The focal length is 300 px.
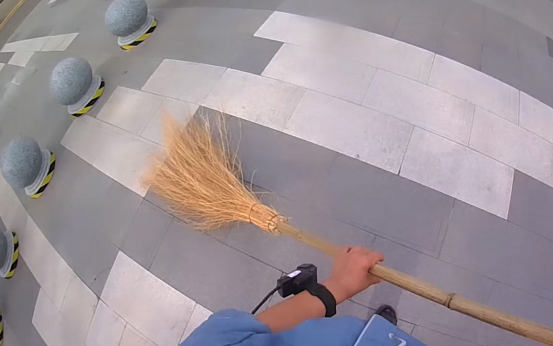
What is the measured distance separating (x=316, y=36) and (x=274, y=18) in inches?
15.47

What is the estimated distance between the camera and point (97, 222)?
154.6 centimetres

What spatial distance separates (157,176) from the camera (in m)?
1.409

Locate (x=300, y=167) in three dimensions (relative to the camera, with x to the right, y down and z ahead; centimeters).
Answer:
(11.6, -2.5, 144.5)

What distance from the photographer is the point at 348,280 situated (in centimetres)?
46.6

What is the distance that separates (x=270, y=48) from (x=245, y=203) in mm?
1294

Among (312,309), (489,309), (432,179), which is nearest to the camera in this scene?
(489,309)

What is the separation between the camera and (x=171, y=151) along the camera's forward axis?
1.494 metres

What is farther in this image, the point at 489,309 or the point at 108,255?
the point at 108,255

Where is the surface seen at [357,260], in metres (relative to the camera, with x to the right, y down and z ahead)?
(0.138, 0.150, 0.491)

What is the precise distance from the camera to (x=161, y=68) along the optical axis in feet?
6.821

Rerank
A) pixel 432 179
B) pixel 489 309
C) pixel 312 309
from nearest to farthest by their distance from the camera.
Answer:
pixel 489 309, pixel 312 309, pixel 432 179

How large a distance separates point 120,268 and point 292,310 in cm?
133.1

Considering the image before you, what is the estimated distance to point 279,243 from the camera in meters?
1.274

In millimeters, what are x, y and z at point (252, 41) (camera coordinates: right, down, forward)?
(-183, -893, 1929)

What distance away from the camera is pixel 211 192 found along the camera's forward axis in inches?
43.05

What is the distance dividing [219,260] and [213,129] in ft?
2.109

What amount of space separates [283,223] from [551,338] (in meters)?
0.663

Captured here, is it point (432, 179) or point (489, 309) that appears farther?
point (432, 179)

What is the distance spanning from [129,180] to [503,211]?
2.032 metres

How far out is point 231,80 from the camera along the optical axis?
1757mm

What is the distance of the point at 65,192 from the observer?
1689mm
